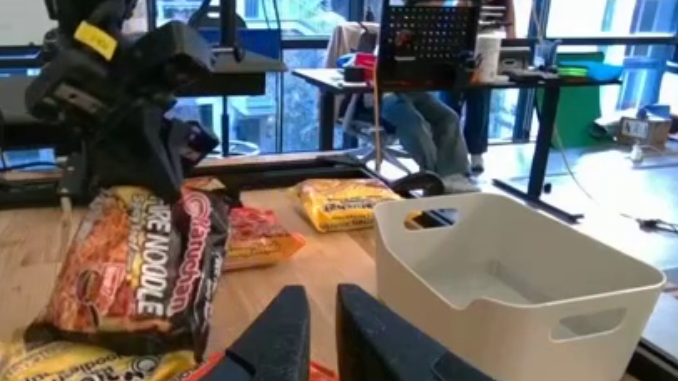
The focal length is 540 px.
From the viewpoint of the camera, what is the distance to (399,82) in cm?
244.8

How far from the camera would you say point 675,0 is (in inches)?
200.90

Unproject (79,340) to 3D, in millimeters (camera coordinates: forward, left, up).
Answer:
(331, 169, -97)

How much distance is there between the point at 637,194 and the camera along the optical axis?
12.365 ft

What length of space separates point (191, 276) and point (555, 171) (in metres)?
4.19

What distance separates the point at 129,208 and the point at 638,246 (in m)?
3.09

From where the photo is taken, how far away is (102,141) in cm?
39.3

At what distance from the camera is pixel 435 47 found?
245.2 cm

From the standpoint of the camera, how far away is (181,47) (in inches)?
16.06

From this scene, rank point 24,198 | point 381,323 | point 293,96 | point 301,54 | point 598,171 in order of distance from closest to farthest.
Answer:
point 381,323 → point 24,198 → point 293,96 → point 301,54 → point 598,171

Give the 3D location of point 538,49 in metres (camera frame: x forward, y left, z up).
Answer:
(3.261, -1.117, 0.797)

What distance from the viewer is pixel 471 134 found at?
141.53 inches

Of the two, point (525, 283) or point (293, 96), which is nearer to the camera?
point (525, 283)

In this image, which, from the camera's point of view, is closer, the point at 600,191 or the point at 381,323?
the point at 381,323

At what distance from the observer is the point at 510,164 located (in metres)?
3.94

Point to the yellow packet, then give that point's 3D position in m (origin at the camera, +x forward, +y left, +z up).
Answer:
[57,376], at (0.304, 0.169, -0.112)

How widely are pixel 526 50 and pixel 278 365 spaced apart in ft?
10.60

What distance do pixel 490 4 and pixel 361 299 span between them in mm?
2677
